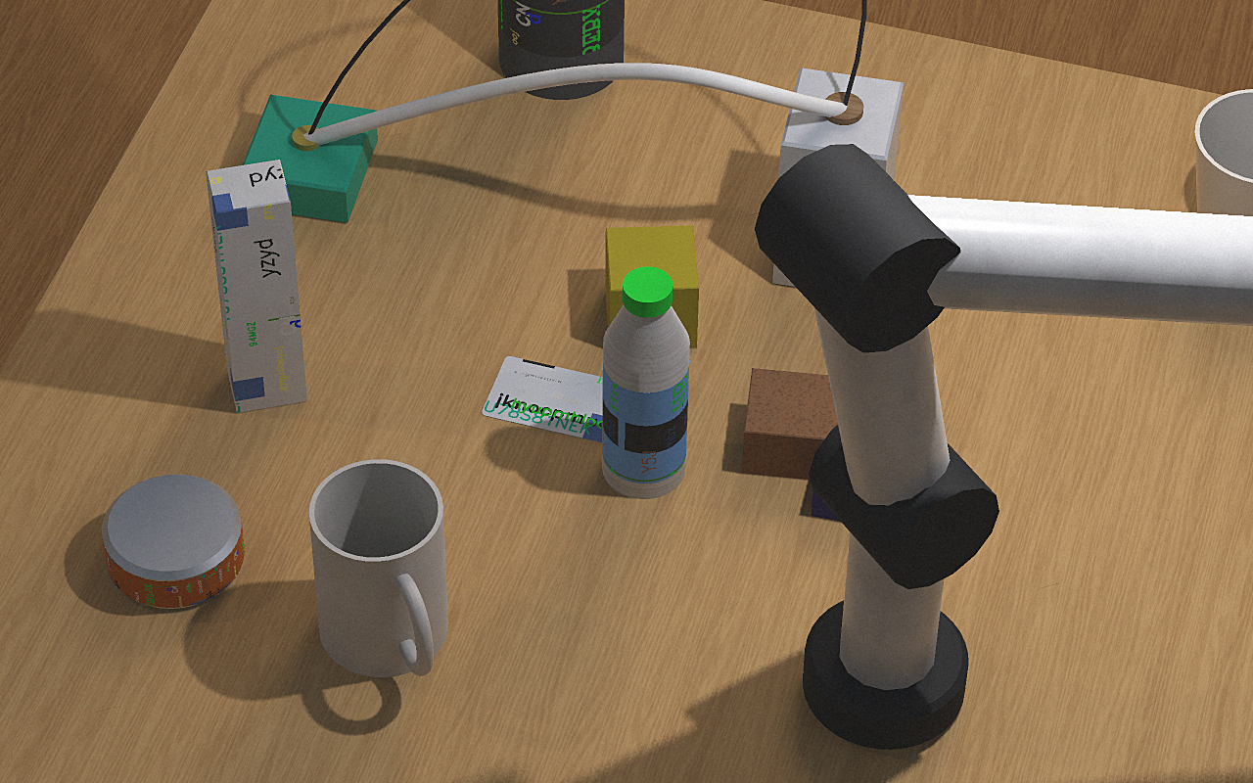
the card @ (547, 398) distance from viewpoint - 2.29 meters.
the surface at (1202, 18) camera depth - 3.59 meters.
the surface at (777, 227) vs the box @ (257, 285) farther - The box @ (257, 285).
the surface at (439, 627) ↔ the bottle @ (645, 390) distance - 0.19 meters.
